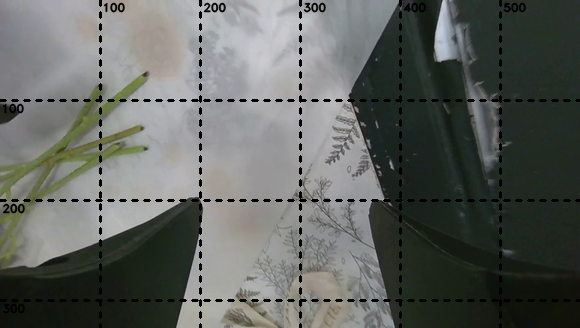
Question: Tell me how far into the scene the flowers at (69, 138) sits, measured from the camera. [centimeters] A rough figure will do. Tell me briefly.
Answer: Close to 23 cm.

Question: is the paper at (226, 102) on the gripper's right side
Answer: no

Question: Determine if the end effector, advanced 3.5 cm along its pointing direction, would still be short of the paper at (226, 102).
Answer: yes

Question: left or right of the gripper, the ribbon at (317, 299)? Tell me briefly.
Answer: The ribbon at (317, 299)? right.

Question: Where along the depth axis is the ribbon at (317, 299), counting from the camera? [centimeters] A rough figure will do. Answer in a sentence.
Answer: That's 26 cm.

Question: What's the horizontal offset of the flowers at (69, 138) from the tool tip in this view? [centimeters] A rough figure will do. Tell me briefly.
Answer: Probably 18 cm to the left.

